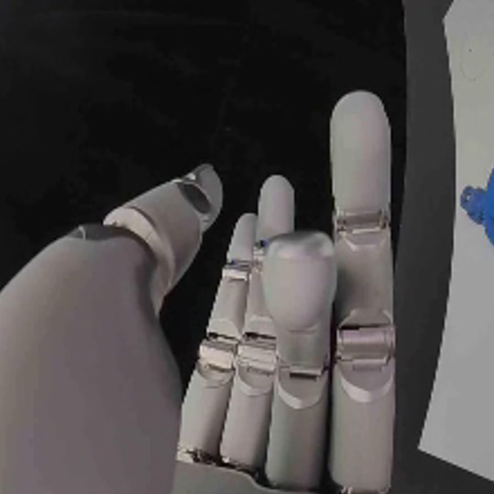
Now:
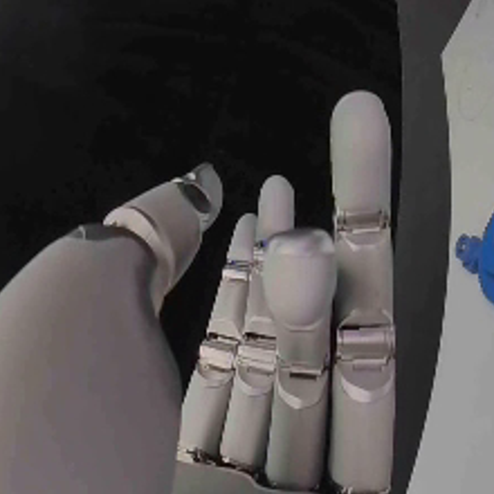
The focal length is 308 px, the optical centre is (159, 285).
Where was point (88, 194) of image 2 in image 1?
[98, 175]
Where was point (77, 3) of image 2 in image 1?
out of view
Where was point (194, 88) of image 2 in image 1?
[199, 65]
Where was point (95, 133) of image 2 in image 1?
[102, 112]
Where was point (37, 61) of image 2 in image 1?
[40, 45]
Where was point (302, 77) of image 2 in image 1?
[305, 52]
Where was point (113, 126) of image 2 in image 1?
[120, 105]
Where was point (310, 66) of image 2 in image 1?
[313, 41]
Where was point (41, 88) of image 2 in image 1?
[46, 71]
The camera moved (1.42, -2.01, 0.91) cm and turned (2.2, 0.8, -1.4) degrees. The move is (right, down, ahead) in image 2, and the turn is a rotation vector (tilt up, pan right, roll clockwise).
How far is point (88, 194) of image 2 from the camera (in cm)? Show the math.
In image 1: (98, 175)
Lens distortion: too large to triangulate
Estimated depth: about 67.1 cm
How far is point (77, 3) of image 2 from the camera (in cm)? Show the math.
In image 1: out of view, so can't triangulate
Estimated depth: about 82.5 cm
